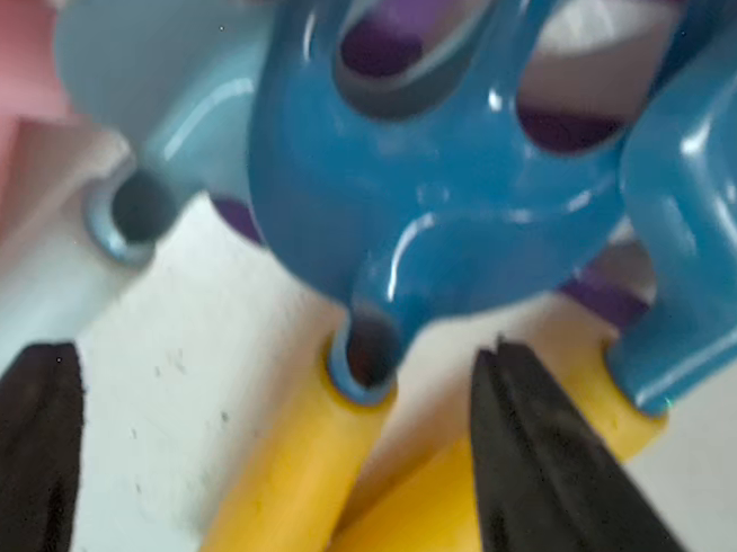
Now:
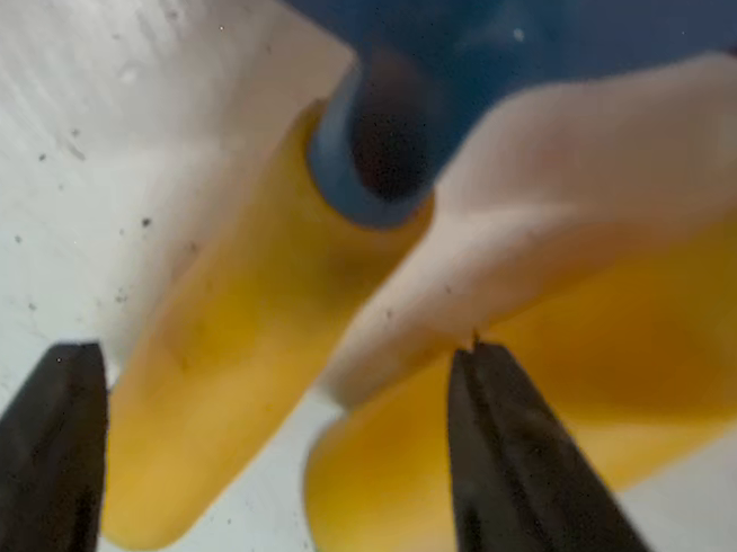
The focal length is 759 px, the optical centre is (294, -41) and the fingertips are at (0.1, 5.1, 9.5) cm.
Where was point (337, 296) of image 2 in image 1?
[347, 449]
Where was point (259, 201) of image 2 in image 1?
[299, 393]
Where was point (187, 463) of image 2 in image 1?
out of view
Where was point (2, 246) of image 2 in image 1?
[123, 439]
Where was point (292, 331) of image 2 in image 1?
[323, 474]
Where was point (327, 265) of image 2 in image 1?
[341, 429]
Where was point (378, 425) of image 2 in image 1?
[357, 543]
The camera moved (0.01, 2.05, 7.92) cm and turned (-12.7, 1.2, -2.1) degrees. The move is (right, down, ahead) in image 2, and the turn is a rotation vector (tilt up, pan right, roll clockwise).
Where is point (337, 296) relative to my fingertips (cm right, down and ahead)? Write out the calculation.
Match in image 1: (347, 449)
Lens distortion: small, but non-square pixels can throw off triangulation
Estimated depth ≈ 8.6 cm
Right of the camera ≈ 0.5 cm
Down from the camera ≈ 3.6 cm
From the fingertips = (right, down, depth) - fingertips = (0.5, 3.6, 8.6) - (0.1, 5.1, 9.5) = (0.4, -1.5, -0.9) cm
Is that point where the fingertips would close? maybe
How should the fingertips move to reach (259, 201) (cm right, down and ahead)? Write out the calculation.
Match in image 1: (299, 393)
Lens distortion: small, but non-square pixels can throw off triangulation
Estimated depth ≈ 8.8 cm
Right of the camera ≈ -0.4 cm
Down from the camera ≈ 2.6 cm
From the fingertips = (right, down, depth) - fingertips = (-0.4, 2.6, 8.8) - (0.1, 5.1, 9.5) = (-0.5, -2.5, -0.7) cm
Is that point where the fingertips would close? no
